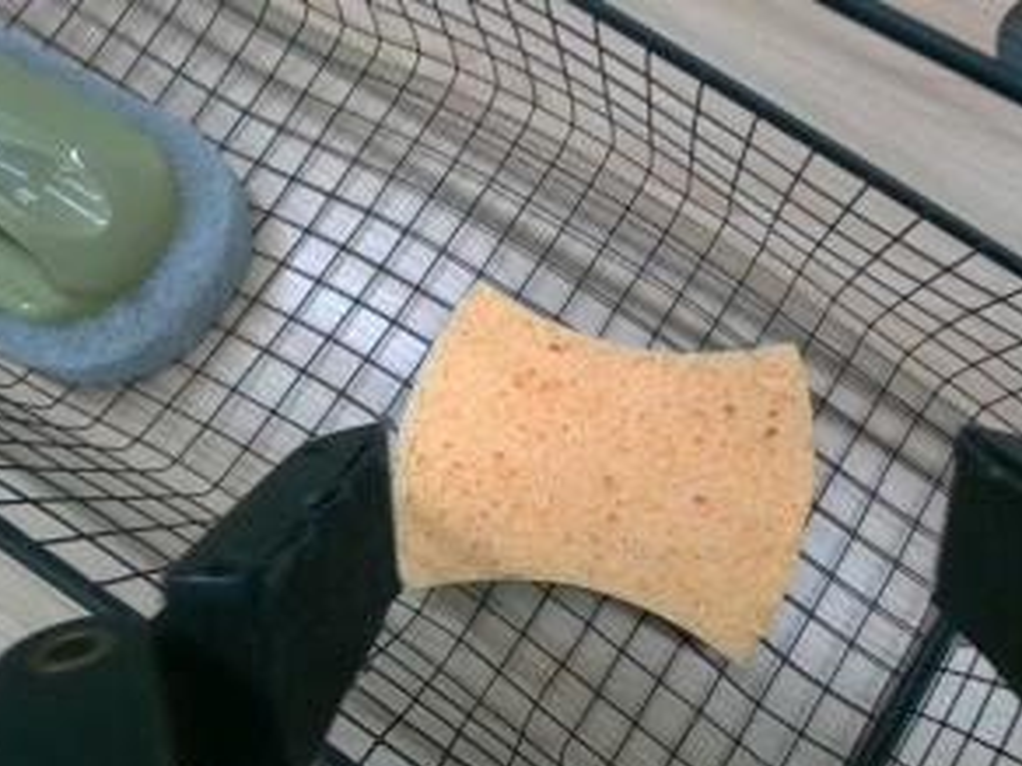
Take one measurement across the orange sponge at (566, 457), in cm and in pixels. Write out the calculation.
Real size ~ 10.0 cm
Opposite edges: (401, 420), (807, 512)
Size in pixels = sqrt((807 - 401)**2 + (512 - 420)**2) = 416 px
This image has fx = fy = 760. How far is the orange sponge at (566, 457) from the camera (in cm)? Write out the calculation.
Distance from the camera = focal length * real size / size in pixels = 760 * 10.0 / 416 = 18.3 cm
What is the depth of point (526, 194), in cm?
22.7
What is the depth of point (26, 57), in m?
0.207
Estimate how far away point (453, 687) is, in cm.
20.1
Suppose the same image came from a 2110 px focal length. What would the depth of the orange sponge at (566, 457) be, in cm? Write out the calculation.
Distance from the camera = focal length * real size / size in pixels = 2110 * 10.0 / 416 = 50.7 cm
